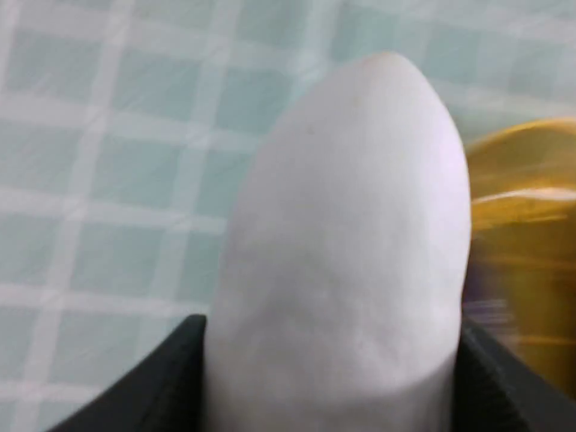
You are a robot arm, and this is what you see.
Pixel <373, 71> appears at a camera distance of 11.5 cm.
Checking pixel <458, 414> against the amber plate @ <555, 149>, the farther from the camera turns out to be the amber plate @ <555, 149>.
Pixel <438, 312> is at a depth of 9.7 cm.
